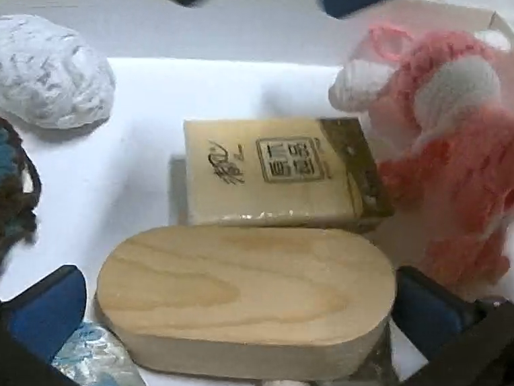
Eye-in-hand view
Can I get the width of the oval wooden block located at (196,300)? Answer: Approximately 4.3 centimeters.
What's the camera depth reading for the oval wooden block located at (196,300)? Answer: I'd say 12.9 centimeters.
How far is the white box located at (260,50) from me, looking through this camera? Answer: Roughly 26.1 centimeters from the viewpoint.
